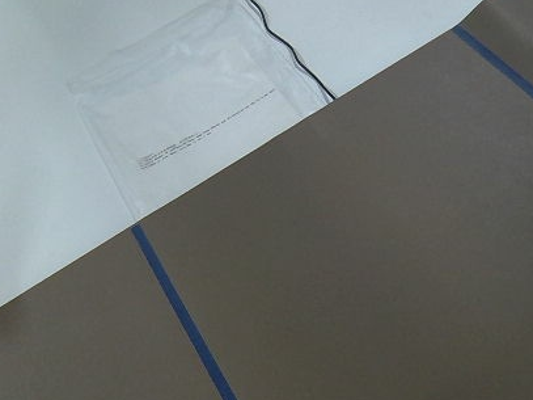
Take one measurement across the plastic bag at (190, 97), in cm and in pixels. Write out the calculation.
Actual size ≈ 28.7 cm
Opposite edges: (100, 153), (278, 43)
Size in the image = √((278 − 100)² + (153 − 43)²) = 209 px
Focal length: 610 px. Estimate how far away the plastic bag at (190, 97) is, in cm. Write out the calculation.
Depth = focal length × actual size ÷ size in the image = 610 × 28.7 ÷ 209 = 83.8 cm
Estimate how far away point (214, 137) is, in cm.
79.1
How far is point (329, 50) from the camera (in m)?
0.827
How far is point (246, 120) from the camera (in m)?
0.795
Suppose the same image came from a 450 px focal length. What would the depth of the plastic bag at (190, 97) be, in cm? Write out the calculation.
Depth = focal length × actual size ÷ size in the image = 450 × 28.7 ÷ 209 = 61.8 cm
